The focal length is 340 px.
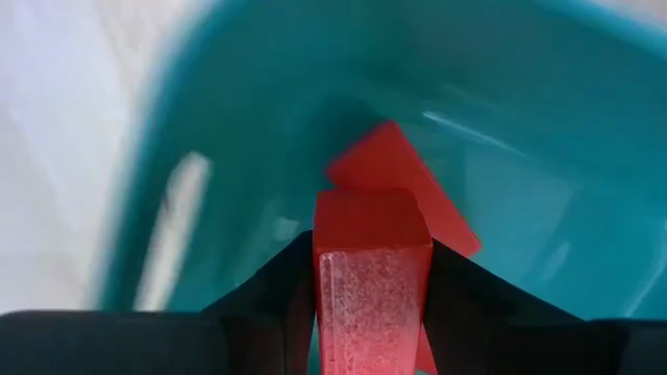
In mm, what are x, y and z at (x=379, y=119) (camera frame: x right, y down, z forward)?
(18, -30, 141)

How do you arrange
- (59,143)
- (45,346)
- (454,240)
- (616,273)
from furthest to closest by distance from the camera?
(616,273) > (59,143) > (454,240) > (45,346)

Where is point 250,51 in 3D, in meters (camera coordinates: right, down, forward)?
(-0.034, -0.055, 0.133)

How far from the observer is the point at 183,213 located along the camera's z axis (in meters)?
0.15

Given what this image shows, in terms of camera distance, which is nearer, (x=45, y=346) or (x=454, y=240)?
(x=45, y=346)

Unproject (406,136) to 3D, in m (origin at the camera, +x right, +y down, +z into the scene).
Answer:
(0.030, -0.023, 0.142)

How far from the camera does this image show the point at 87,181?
0.14 metres

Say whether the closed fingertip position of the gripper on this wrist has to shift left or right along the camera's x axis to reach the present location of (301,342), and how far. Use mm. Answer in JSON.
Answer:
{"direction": "left", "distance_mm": 18}

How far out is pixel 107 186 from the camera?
0.473ft

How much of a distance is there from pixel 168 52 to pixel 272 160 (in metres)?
0.06

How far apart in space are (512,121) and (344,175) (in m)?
0.08

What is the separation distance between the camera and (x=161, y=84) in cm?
13.5

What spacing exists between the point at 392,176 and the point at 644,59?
0.401ft

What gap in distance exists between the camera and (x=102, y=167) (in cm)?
14.2

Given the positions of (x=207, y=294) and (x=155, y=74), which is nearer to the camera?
(x=155, y=74)

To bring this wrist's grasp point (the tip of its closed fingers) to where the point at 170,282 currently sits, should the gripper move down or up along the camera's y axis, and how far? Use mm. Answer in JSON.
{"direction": "down", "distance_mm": 24}

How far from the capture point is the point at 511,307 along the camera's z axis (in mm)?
60

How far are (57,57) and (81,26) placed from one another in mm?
16

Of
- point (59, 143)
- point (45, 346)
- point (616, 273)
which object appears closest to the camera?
point (45, 346)

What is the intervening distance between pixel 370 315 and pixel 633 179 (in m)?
0.14

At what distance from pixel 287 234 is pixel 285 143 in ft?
0.13

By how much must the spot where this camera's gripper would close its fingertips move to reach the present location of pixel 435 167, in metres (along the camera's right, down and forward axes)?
(0.033, -0.029, 0.037)

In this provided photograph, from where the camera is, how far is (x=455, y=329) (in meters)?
0.07

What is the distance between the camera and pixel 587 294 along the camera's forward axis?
16.2 cm

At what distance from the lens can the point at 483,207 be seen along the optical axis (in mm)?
150

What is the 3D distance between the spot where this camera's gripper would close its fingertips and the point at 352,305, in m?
0.03
